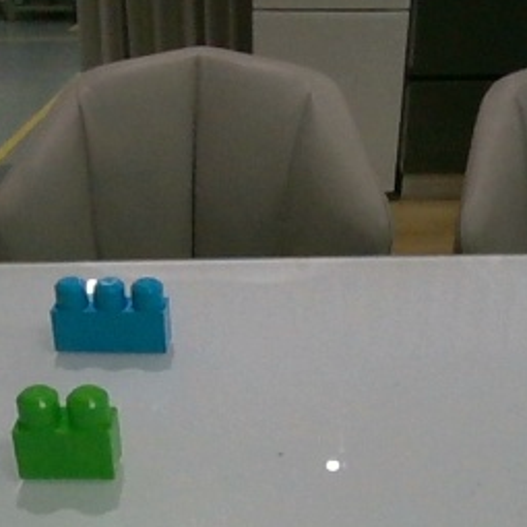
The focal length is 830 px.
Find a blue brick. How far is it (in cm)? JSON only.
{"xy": [102, 323], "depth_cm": 69.7}
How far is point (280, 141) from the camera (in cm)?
103.9
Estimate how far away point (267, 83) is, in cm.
105.3
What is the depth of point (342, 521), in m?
0.512
